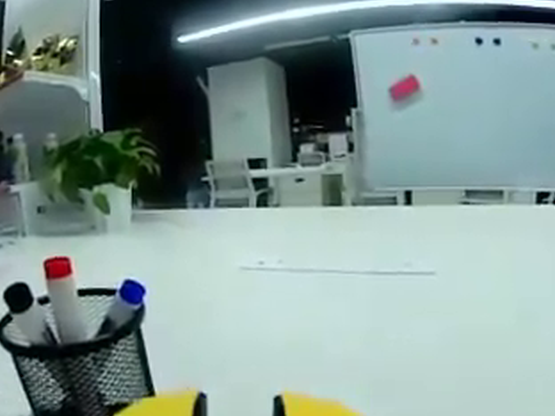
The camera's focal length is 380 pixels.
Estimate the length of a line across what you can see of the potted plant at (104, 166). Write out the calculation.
Actual size: about 27.7 cm
Endpoints: (77, 202), (134, 128)
Apparent size = sqrt((134 - 77)^2 + (202 - 128)^2) = 93 px
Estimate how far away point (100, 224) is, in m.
1.05
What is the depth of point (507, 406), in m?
0.18
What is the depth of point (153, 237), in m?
0.92
